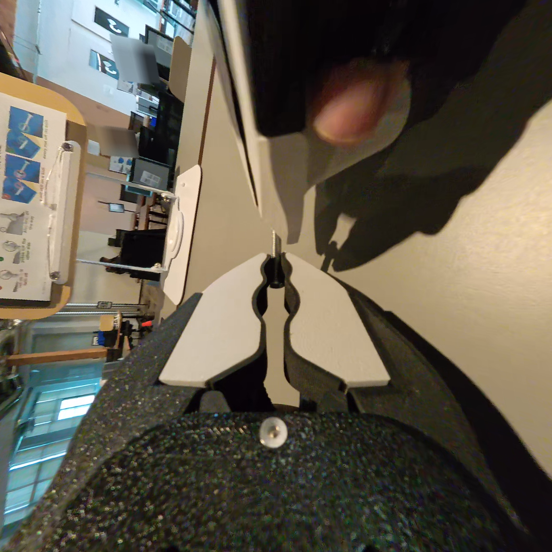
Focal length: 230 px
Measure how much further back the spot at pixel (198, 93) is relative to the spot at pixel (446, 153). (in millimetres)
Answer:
About 309 mm
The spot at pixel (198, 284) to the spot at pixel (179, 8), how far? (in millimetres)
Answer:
About 6803 mm
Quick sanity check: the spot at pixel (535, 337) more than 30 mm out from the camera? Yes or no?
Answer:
Yes
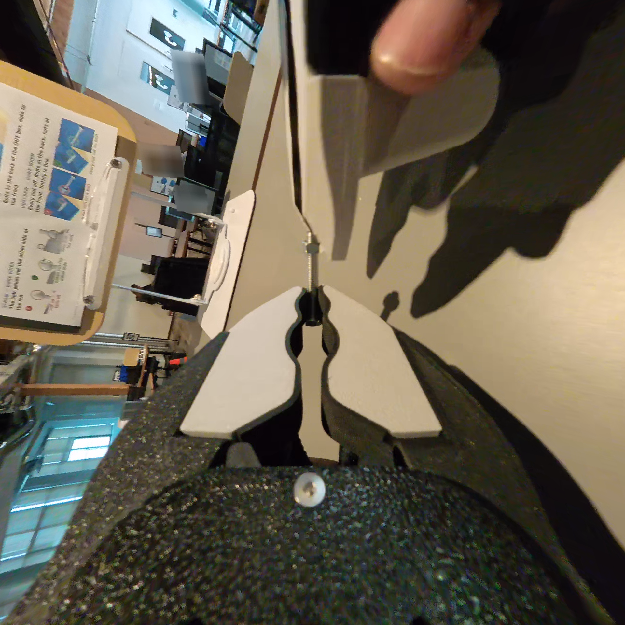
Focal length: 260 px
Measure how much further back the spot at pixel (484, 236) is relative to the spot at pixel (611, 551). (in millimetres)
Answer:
About 42 mm
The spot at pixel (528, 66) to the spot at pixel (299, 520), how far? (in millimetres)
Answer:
About 181 mm
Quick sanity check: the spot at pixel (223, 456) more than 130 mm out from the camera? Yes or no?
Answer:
No
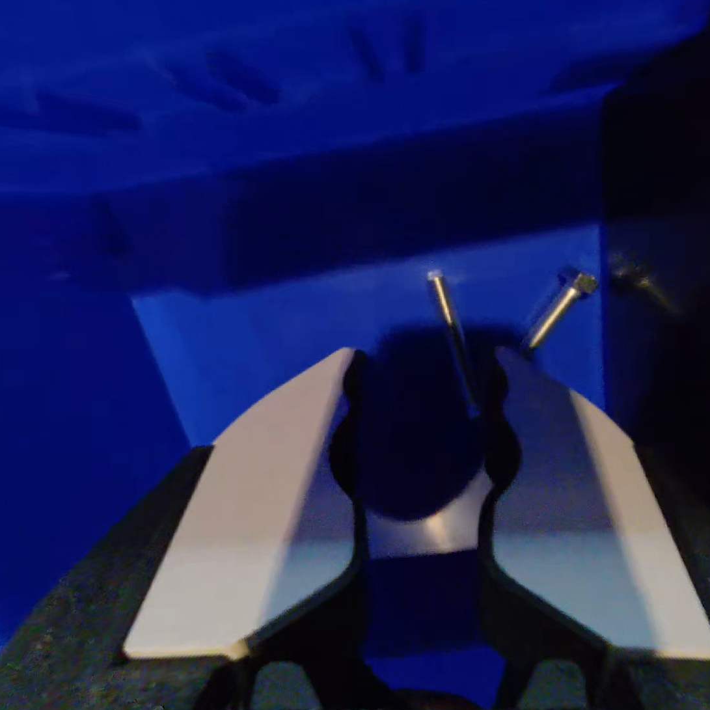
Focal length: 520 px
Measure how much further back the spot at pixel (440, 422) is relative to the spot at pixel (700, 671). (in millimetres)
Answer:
About 107 mm
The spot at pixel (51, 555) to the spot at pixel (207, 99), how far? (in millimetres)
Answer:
About 96 mm
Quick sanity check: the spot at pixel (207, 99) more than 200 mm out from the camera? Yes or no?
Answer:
No
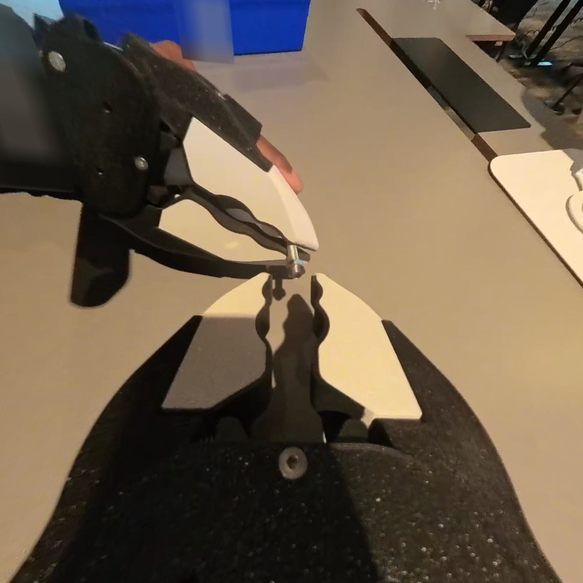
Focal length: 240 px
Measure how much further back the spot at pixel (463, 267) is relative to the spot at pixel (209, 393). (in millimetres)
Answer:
About 154 mm
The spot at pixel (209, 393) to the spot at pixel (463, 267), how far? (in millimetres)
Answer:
About 238 mm
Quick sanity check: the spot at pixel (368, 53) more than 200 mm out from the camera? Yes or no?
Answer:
Yes
